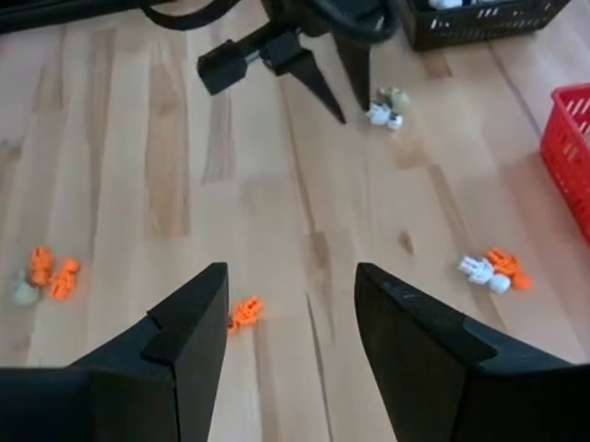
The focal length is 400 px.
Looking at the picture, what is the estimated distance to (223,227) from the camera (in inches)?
13.26

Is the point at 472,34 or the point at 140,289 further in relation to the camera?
the point at 472,34

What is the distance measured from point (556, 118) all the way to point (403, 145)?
0.11 m

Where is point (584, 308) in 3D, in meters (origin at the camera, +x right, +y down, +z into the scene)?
(0.200, 0.061, 0.293)

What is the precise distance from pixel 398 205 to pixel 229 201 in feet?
0.47

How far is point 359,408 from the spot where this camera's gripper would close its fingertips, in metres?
0.20

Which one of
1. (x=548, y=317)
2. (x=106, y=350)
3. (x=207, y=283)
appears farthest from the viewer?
(x=548, y=317)

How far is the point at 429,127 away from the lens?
0.37m

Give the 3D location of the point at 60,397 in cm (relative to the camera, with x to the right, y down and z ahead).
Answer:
(-2.0, 1.5, 3.2)

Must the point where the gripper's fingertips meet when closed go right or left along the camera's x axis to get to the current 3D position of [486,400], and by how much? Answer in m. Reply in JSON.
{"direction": "right", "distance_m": 0.026}

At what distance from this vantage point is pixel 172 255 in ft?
1.07

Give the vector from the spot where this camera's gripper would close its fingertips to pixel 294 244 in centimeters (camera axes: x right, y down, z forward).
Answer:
(-0.3, 0.1, 21.6)

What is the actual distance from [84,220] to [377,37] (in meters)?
0.28

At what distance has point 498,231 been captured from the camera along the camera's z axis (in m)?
0.32

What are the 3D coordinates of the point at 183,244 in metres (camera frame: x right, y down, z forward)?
(-0.094, 0.020, 0.331)

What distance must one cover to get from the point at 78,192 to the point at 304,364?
26.0 centimetres

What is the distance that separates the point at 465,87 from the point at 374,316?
1.187ft

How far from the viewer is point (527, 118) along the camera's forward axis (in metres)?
0.37

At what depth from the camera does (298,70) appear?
28.1cm

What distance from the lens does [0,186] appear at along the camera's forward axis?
1.218 ft

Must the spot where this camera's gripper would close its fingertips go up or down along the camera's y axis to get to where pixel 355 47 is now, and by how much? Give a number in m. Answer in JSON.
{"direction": "up", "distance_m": 0.144}

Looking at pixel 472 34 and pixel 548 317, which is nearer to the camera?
pixel 548 317

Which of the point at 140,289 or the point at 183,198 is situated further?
the point at 183,198

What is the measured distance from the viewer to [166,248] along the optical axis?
1.083 ft

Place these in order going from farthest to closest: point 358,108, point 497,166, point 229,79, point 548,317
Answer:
point 358,108, point 497,166, point 548,317, point 229,79

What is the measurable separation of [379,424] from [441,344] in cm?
22.7

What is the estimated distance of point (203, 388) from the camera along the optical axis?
76 millimetres
